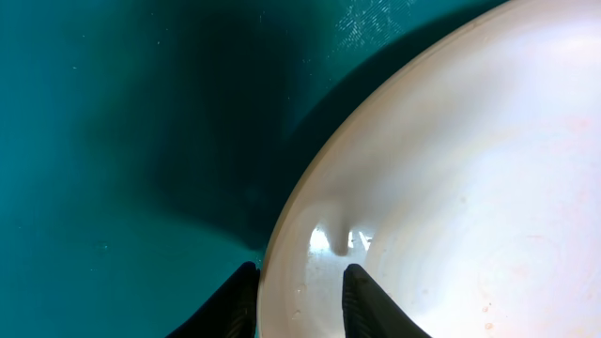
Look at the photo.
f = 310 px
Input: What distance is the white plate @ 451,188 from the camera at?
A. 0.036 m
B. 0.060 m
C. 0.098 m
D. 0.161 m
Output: C.
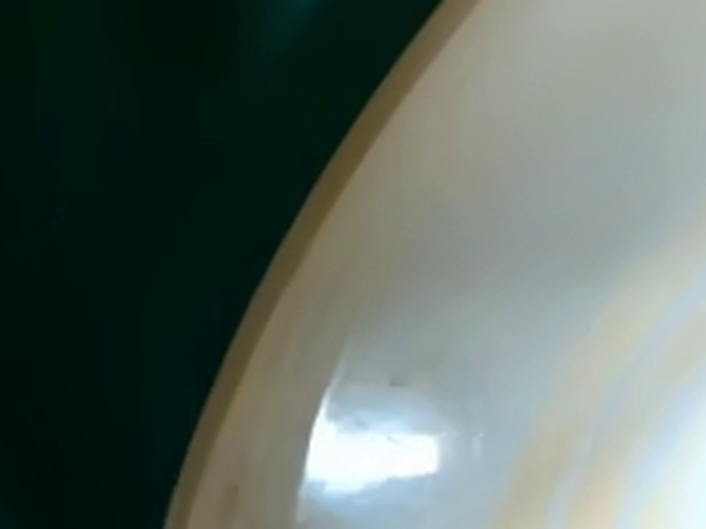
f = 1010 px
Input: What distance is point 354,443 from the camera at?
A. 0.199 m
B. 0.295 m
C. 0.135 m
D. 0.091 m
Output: D.
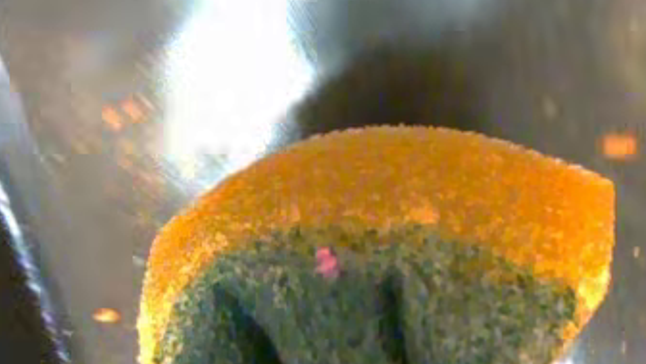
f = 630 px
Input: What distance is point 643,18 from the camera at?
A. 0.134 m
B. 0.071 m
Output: A.
